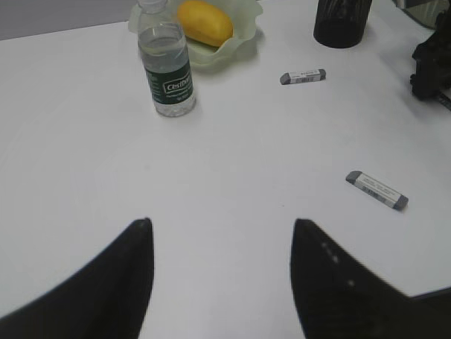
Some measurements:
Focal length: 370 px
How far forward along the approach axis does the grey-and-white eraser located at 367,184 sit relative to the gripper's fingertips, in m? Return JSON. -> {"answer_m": 0.264}
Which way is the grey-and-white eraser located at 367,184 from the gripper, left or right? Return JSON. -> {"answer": "right"}
